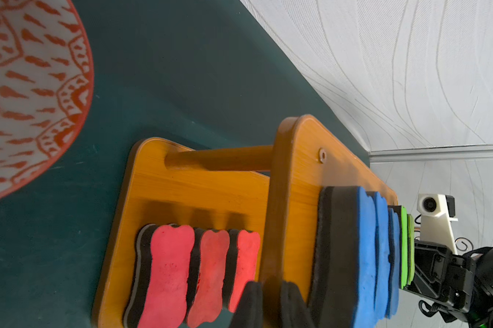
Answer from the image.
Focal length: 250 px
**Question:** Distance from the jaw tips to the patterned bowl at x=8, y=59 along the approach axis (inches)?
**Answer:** About 2.6 in

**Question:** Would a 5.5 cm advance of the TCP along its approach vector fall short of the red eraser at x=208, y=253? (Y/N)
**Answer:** Y

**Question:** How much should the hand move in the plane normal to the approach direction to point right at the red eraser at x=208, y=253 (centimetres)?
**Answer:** Left 5.4 cm, down 7.4 cm

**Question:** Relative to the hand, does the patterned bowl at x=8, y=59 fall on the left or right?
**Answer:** Left

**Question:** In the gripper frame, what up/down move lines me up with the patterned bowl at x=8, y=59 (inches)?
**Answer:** Up 2.9 in

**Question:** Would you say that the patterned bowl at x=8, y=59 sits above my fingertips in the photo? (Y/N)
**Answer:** Y

